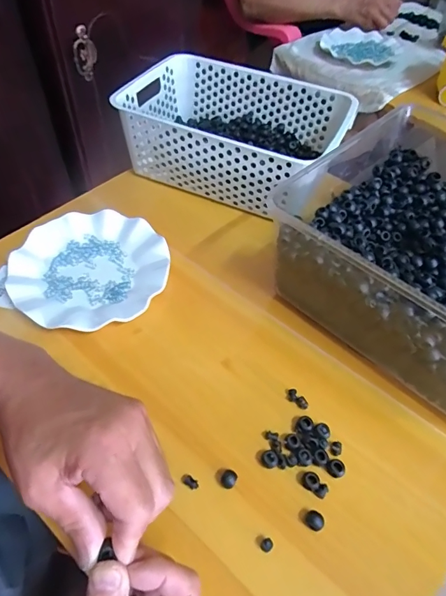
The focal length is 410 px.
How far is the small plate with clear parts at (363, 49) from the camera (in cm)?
96.9
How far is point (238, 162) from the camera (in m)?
0.569
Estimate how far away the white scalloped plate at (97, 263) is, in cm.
49.8
